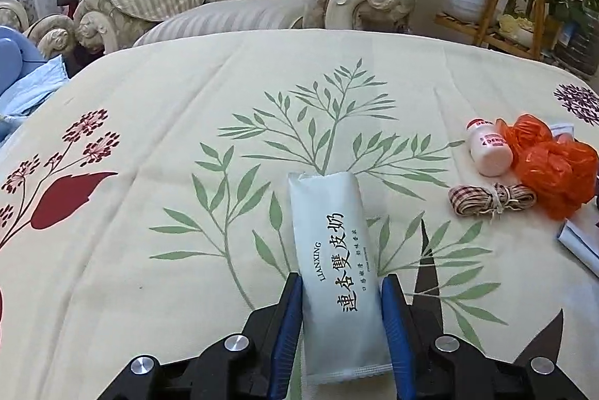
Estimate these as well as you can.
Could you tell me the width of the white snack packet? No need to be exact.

about 0.03 m

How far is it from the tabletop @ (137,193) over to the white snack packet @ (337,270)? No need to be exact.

about 0.14 m

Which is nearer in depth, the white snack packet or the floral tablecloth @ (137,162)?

the white snack packet

